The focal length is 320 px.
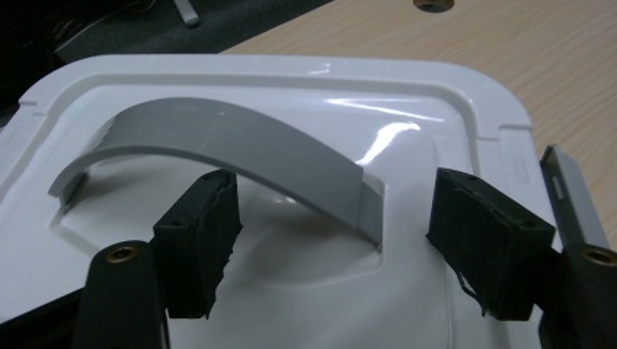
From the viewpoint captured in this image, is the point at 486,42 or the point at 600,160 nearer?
the point at 600,160

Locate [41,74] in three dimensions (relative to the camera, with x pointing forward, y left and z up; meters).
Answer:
(1.277, 1.088, 0.408)

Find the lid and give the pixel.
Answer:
(408,95)

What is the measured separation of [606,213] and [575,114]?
0.100 meters

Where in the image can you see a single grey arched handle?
[240, 149]

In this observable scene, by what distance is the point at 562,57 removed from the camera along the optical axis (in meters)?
0.325

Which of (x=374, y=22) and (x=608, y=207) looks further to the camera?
(x=374, y=22)

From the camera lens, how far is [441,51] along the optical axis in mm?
346

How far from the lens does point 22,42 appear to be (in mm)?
1246

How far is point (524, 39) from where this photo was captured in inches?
13.53

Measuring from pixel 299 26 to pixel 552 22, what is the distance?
290 millimetres

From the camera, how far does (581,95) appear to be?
297 millimetres

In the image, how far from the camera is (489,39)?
0.348 metres

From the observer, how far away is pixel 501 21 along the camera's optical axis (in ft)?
1.193

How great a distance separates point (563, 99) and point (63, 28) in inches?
81.58

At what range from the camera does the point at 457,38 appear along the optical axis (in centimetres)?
35.5

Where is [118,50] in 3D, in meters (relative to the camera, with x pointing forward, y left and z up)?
(1.468, 0.889, 0.585)

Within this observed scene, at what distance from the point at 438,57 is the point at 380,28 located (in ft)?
0.265

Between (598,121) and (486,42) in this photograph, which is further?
(486,42)
